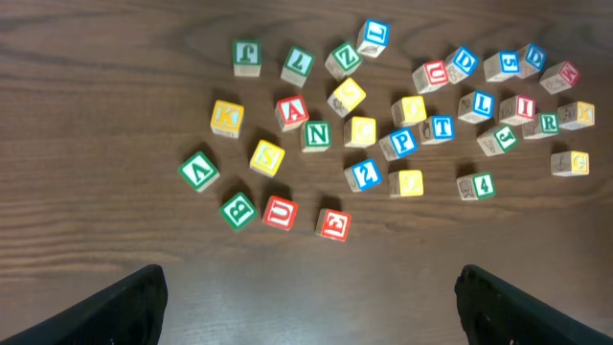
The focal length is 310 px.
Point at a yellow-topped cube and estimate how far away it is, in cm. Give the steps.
Location: (348, 96)
Edge pixels: (334, 109), (358, 85)
Span in the image = sqrt((358 - 334)**2 + (109 - 85)**2) = 34 px
Physical span ~ 3.9 cm
Distance from the camera = focal length * physical span / span in the image = 310 * 3.9 / 34 = 35.6 cm
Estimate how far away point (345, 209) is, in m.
0.380
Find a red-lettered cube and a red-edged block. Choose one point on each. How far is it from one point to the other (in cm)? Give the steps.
Red-lettered cube: at (335, 219), depth ~ 34.5 cm
Red-edged block: at (282, 209), depth ~ 33.4 cm
Difference across the image ~ 6.0 cm
Depth difference = 34.5 - 33.4 = 1.1 cm
Total distance = sqrt(difference across the image**2 + depth difference**2) = sqrt(6.0**2 + 1.1**2) = 6.1 cm
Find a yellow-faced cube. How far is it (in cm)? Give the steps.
Location: (269, 153)
Edge pixels: (260, 173), (273, 145)
Span in the image = sqrt((273 - 260)**2 + (173 - 145)**2) = 31 px
Physical span ~ 3.3 cm
Distance from the camera = focal length * physical span / span in the image = 310 * 3.3 / 31 = 33.0 cm
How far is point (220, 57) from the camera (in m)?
0.370
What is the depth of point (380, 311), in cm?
37.5
